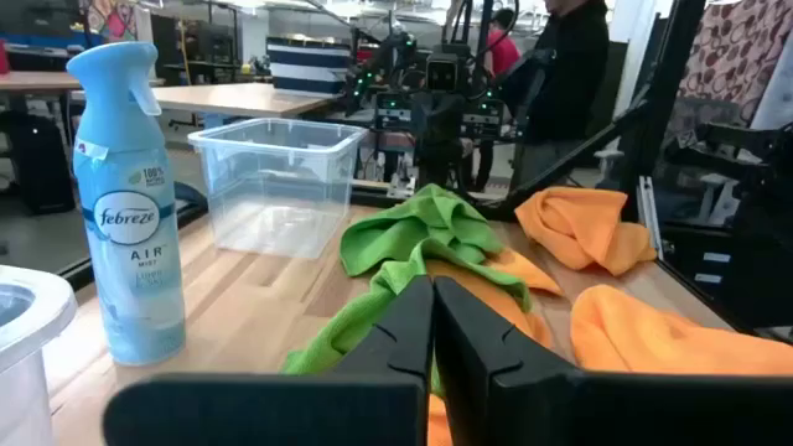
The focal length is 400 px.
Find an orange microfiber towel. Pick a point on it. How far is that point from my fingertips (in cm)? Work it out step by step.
Where the fingertips would meet: pixel (436, 297), depth ≈ 11.0 cm
Orange microfiber towel: pixel (568, 216), depth ≈ 58.5 cm
Ahead = object depth − fingertip depth = 58.5 − 11.0 = 47.5 cm
Right of the fingertips ≈ 23.6 cm
Down from the fingertips ≈ -3.5 cm
Total distance = √(ahead² + right² + down²) = √(47.5² + 23.6² + (-3.5)²) = 53.2 cm
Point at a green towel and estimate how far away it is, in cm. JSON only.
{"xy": [436, 217], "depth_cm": 46.5}
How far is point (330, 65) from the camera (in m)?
2.208
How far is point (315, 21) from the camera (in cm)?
381.5
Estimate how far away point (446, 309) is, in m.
0.083
